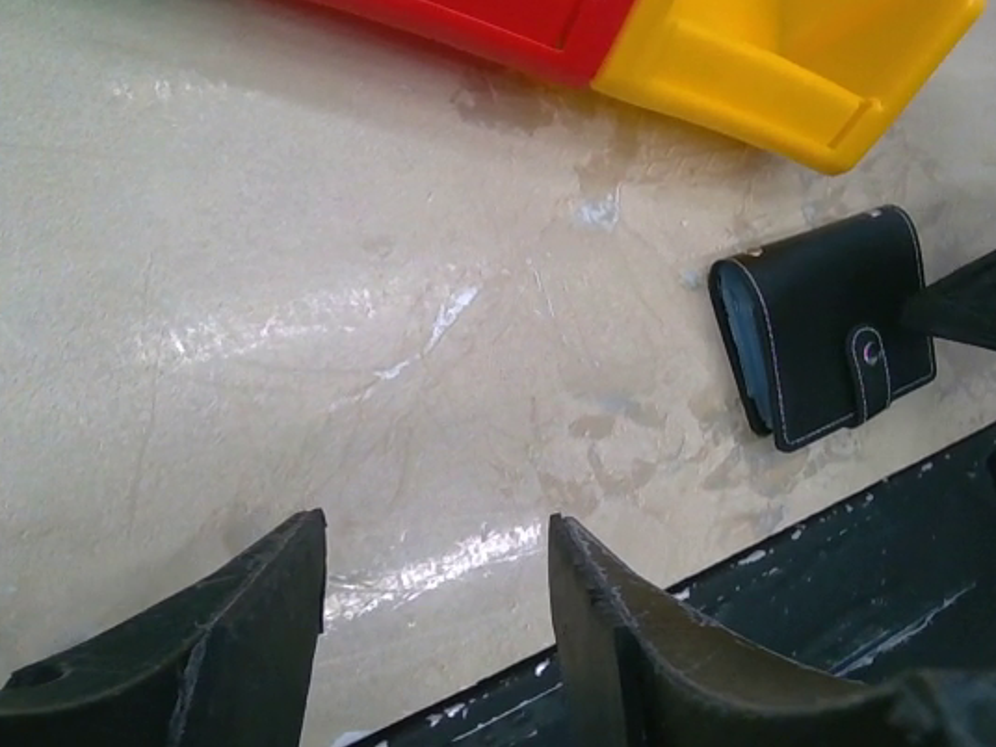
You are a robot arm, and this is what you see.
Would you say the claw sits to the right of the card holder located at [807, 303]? No.
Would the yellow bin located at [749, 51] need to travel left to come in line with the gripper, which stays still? Yes.
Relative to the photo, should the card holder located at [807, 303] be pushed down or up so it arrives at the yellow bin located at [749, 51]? Up.
